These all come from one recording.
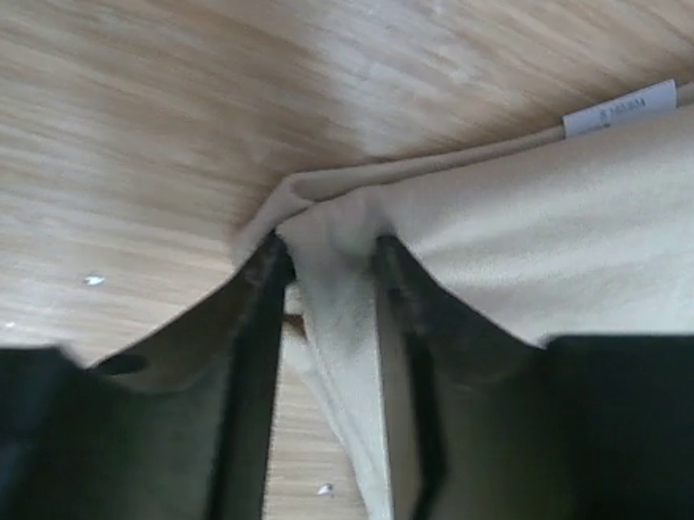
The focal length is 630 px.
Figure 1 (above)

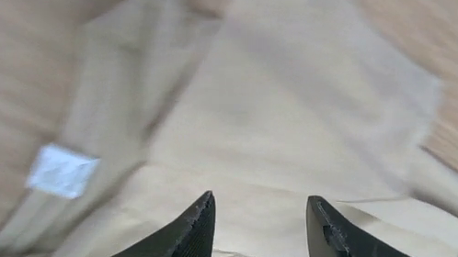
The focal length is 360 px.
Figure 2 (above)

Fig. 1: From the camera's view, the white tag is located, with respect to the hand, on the right.
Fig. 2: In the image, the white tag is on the left.
